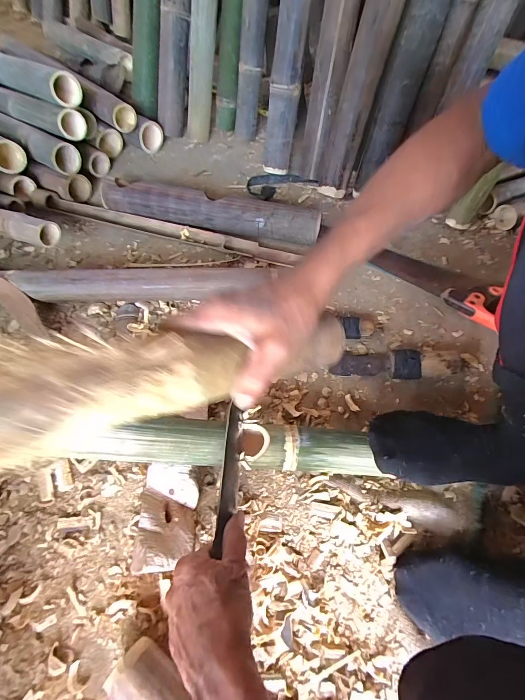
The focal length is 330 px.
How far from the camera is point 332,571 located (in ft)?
1.410

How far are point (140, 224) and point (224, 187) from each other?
0.237 meters

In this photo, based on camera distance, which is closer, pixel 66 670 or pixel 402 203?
pixel 402 203

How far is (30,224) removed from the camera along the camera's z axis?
24.22 inches

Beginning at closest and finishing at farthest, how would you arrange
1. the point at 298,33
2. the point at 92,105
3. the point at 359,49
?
the point at 359,49 < the point at 298,33 < the point at 92,105

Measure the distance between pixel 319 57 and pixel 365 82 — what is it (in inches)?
4.81

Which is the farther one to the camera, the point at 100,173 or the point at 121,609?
the point at 100,173

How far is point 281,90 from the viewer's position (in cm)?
69.8

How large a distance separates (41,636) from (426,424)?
52.2cm

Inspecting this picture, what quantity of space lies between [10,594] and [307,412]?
43.6cm

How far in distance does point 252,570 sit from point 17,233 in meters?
0.684

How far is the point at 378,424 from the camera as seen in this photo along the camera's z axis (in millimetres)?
427

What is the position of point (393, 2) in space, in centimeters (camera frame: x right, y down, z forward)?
(23.2, -61.8, 55.0)

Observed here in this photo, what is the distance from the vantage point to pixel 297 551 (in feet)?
1.452

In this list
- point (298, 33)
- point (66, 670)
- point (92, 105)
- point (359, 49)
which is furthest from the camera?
point (92, 105)

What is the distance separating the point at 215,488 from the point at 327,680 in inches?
9.49

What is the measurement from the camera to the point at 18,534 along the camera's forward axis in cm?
45.9

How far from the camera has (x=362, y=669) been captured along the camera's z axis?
379 millimetres

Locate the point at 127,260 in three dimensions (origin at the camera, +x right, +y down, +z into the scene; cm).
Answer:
(-29.0, -19.5, 72.0)

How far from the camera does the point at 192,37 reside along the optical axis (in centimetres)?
76.1

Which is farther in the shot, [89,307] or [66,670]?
[89,307]

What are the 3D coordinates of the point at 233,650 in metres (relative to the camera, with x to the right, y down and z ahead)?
(-0.022, 0.237, 0.273)

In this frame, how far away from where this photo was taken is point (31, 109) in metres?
0.735
